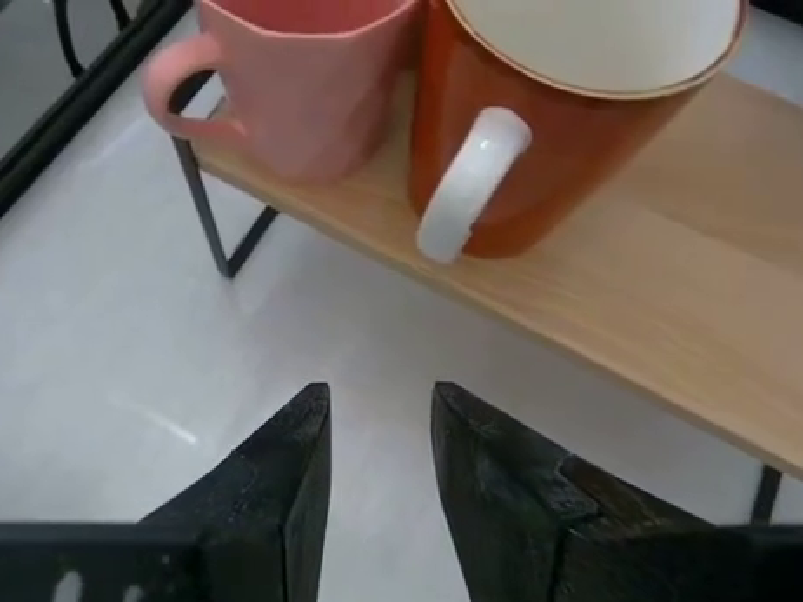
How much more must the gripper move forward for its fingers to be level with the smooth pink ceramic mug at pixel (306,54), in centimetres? 10.9
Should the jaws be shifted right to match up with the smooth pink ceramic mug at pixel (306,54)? No.
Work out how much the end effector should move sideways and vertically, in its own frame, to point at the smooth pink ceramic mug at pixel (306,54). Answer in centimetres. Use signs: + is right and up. -1.9, 7.4
